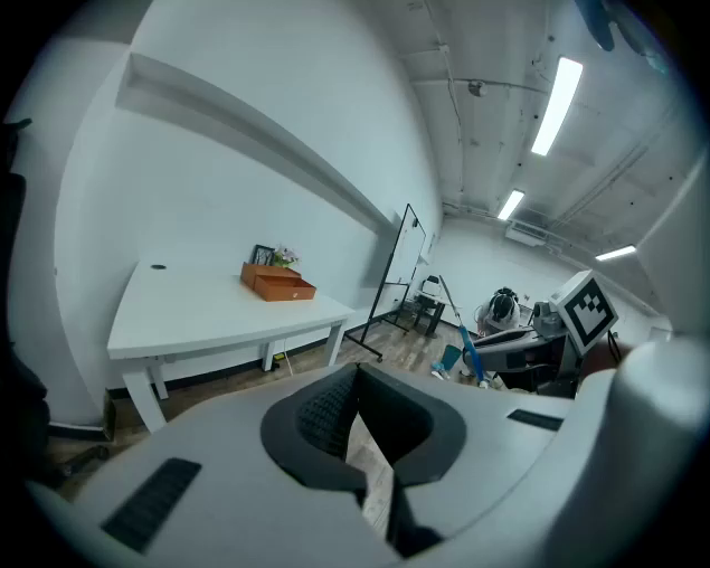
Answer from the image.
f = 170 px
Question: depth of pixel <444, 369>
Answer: 86.9in

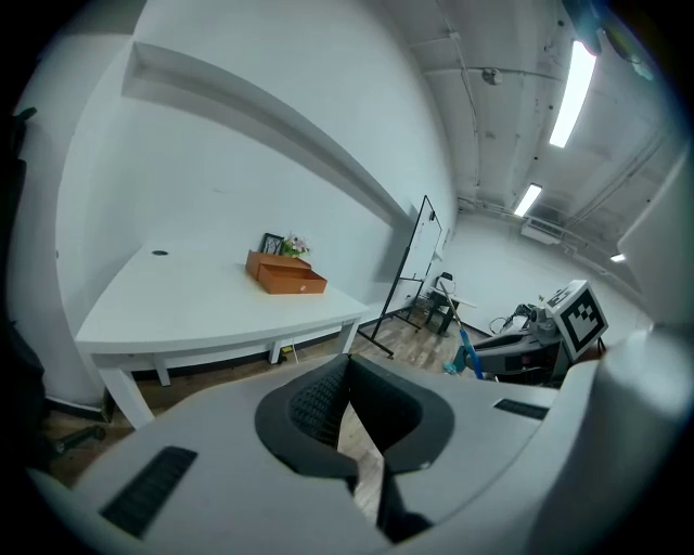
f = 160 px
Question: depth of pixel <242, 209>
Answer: 27.8in

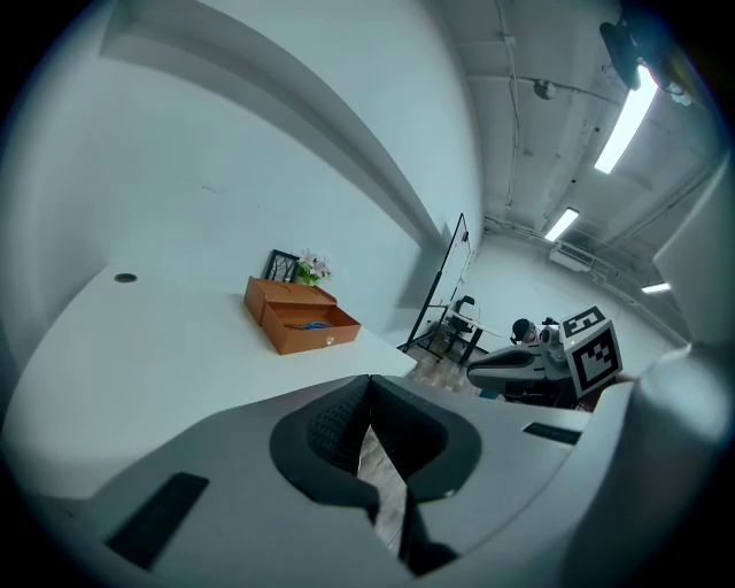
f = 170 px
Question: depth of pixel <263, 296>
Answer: 15.3in

